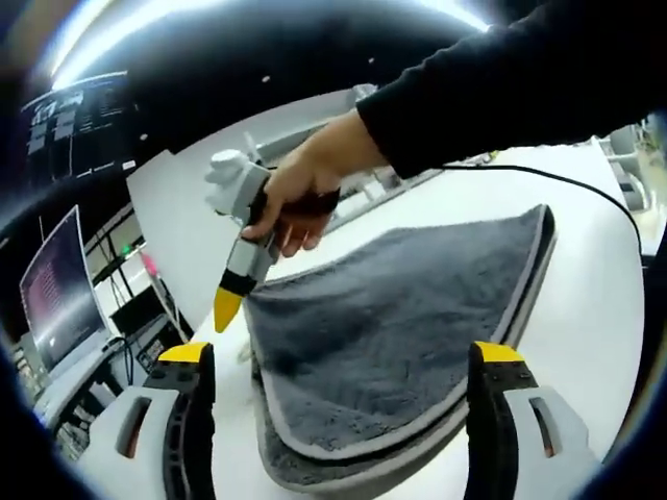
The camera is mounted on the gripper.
Question: What's the distance to the grey towel @ column 406, row 313 from the camera position? [cm]
Answer: 19.4 centimeters

Question: Give me the range from the camera to the point at column 208, row 316. [cm]
Answer: 67.2 centimeters

Question: Distance of the point at column 339, row 364 from the lens? [cm]
Answer: 16.5 centimeters

Question: Guess how far the point at column 478, row 320 is from the lens. [cm]
Answer: 13.5 centimeters

Question: The point at column 158, row 151 vs the point at column 315, row 400, which is nearer the lens?
Answer: The point at column 315, row 400

